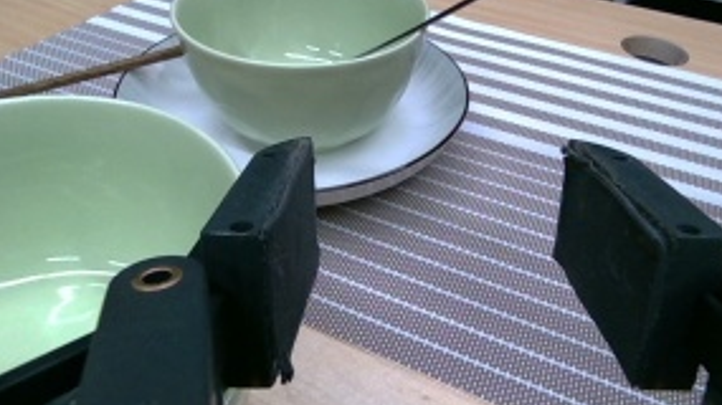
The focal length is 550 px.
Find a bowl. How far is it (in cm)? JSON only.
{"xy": [277, 21], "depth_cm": 31.4}
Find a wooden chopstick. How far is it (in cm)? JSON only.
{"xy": [150, 56], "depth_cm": 28.8}
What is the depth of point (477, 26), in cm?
42.8
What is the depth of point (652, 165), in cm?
30.1
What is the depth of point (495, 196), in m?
0.273
